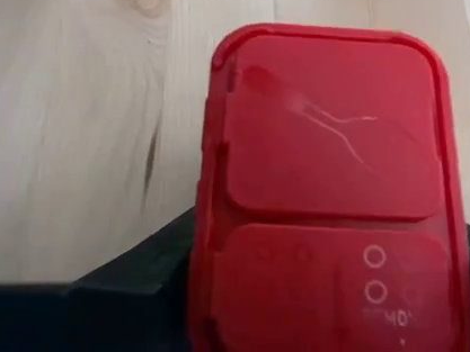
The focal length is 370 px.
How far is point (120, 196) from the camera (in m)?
0.138
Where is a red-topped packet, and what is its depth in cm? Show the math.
Location: (329, 258)
Edges: (198, 188), (459, 188)
Span in pixels = 459 - 198 = 261 px
Real span ≈ 4.4 cm
Depth = focal length × real span / span in pixels = 370 × 4.4 / 261 = 6.2 cm
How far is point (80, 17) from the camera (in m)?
0.158
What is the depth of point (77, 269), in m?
0.129
